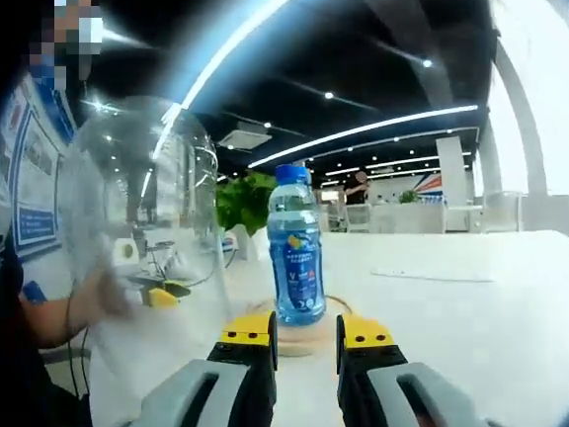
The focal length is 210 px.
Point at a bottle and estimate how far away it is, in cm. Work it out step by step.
Pixel: (293, 216)
Opposite edges: (270, 247), (320, 243)
Span in the image = √((320 − 270)² + (247 − 243)²) = 50 px
Real span ≈ 6.1 cm
Depth = focal length × real span ÷ span in the image = 210 × 6.1 ÷ 50 = 25.6 cm
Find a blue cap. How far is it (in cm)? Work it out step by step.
Pixel: (286, 174)
Opposite edges: (276, 173), (307, 173)
Span in the image = 307 − 276 = 31 px
Real span ≈ 4.0 cm
Depth = focal length × real span ÷ span in the image = 210 × 4.0 ÷ 31 = 27.1 cm
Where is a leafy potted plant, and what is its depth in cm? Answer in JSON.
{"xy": [408, 197], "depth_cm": 331.4}
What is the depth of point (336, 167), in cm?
536.5
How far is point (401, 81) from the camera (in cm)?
251.2
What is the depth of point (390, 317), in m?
0.26
